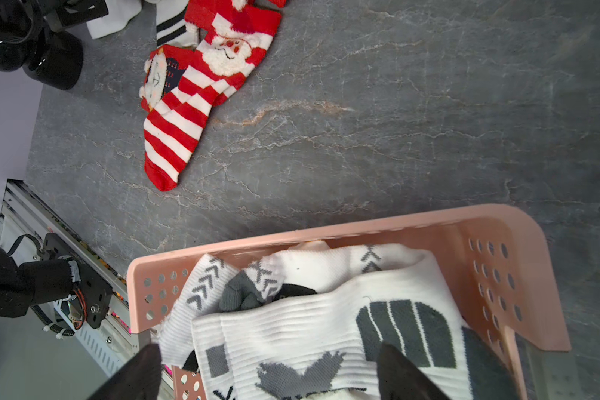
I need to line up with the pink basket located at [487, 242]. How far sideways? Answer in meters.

right: 0.130 m

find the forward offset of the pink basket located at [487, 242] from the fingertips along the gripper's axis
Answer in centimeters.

about 6.5 cm

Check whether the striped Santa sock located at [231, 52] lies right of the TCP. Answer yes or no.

no

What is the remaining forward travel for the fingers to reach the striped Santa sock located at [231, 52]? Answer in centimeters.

about 25.4 cm

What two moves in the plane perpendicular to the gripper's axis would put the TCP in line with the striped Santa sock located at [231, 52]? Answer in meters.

left: 0.040 m / up: 0.116 m

